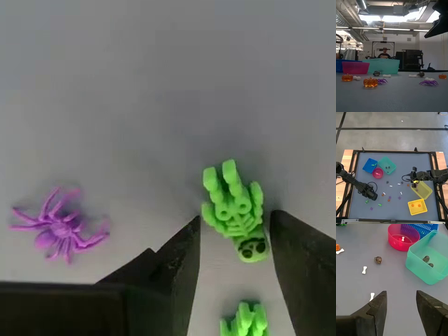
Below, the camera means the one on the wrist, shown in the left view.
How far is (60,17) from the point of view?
0.271 feet

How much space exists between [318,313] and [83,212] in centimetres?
8.0

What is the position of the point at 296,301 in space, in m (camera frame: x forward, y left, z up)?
(0.079, -0.035, -0.037)

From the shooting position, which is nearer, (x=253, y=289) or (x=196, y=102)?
(x=196, y=102)

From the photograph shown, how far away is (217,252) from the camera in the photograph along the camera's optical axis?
0.375ft

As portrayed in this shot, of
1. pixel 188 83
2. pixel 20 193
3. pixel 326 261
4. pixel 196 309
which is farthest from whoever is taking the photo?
pixel 196 309

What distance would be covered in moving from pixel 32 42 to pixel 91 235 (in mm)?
66

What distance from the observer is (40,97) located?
0.092m

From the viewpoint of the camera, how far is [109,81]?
8.9cm

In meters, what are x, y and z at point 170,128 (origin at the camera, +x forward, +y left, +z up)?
(0.094, -0.001, 0.012)

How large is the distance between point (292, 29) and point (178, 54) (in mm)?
32

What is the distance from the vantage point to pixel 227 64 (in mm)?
84

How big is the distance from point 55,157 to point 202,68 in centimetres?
5.4

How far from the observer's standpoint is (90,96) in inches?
3.60

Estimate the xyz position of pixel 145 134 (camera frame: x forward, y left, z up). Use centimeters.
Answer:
(9.5, 0.7, 1.0)

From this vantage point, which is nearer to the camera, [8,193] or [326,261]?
[326,261]

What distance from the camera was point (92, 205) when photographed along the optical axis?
10.8cm

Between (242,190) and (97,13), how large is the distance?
2.56 inches

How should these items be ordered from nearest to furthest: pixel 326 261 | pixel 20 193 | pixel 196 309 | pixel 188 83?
pixel 326 261, pixel 188 83, pixel 20 193, pixel 196 309

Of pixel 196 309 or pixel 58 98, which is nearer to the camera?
pixel 58 98

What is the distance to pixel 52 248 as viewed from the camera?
0.387 ft

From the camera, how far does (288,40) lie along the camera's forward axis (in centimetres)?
8.0

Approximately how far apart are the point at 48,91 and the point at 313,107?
0.079m
